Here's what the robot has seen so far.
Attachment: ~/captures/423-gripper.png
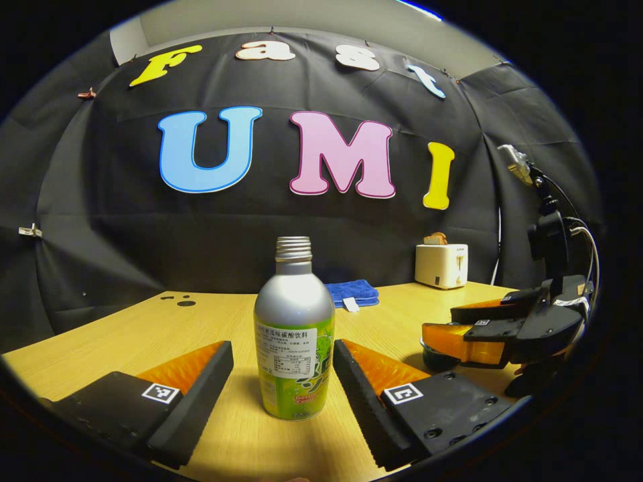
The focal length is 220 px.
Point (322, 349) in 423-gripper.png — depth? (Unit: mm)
138 millimetres.
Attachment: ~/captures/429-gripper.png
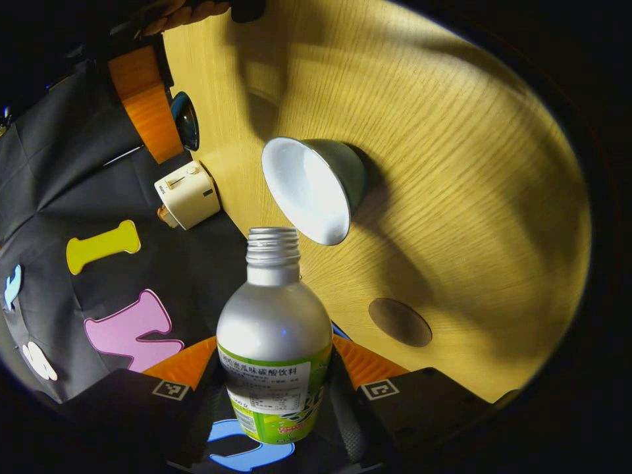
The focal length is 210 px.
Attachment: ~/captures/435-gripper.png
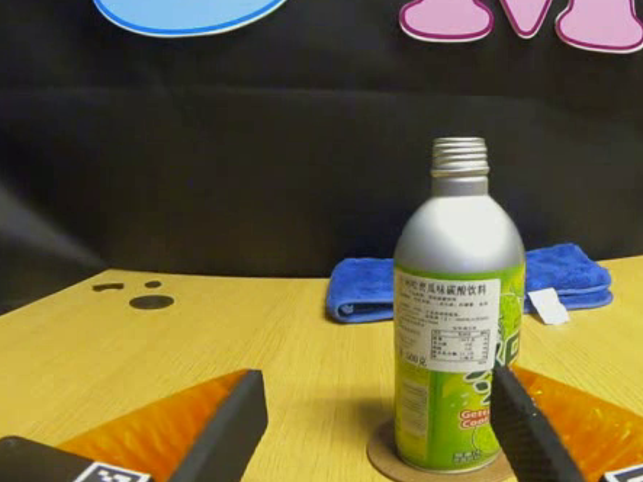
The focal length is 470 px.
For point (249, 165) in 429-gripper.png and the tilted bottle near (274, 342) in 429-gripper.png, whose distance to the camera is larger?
Point (249, 165) in 429-gripper.png.
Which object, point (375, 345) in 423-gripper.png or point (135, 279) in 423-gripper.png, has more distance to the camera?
Point (135, 279) in 423-gripper.png.
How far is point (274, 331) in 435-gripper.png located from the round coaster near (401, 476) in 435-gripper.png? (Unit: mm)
261 millimetres.
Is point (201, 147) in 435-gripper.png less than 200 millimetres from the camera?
Nope.
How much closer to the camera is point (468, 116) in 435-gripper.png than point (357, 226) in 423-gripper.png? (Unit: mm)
151 millimetres.
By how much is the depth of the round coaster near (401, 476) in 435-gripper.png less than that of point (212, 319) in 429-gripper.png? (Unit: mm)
237 millimetres.
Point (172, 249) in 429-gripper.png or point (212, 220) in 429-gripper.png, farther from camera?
Point (212, 220) in 429-gripper.png.
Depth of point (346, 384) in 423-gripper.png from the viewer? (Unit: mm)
102 millimetres.
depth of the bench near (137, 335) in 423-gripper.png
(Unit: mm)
255 millimetres.
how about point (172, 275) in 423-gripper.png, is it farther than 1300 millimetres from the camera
Nope.
